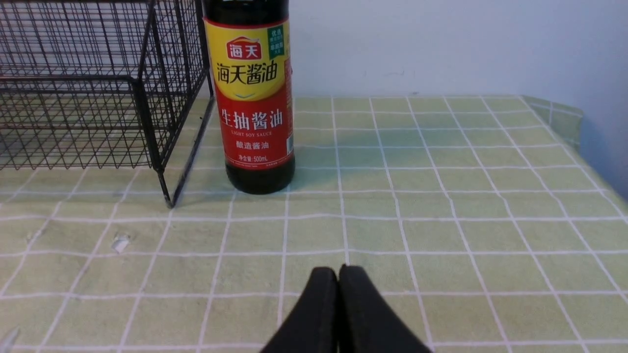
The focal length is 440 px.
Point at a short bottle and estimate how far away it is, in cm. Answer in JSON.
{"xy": [245, 22], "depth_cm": 29.5}
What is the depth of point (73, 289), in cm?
31.4
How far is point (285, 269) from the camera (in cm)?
32.7
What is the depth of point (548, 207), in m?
0.391
